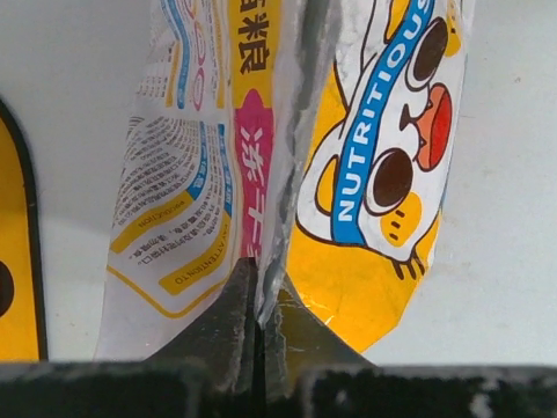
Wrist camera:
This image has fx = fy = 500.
**Looking at this photo, what's the depth of the point at x=188, y=136? Use a full sentence.**
Judging by eye, the point at x=188, y=136 is 215 millimetres from the camera.

**Looking at this photo, what's the depth of the point at x=51, y=173? Use a full sentence.**
Judging by eye, the point at x=51, y=173 is 404 millimetres from the camera.

**Looking at this photo, what's the depth of the point at x=390, y=279? Use a full sentence.**
Judging by eye, the point at x=390, y=279 is 193 millimetres from the camera.

**Looking at this photo, what's the depth of the point at x=551, y=264? Use a full sentence.**
Judging by eye, the point at x=551, y=264 is 355 millimetres from the camera.

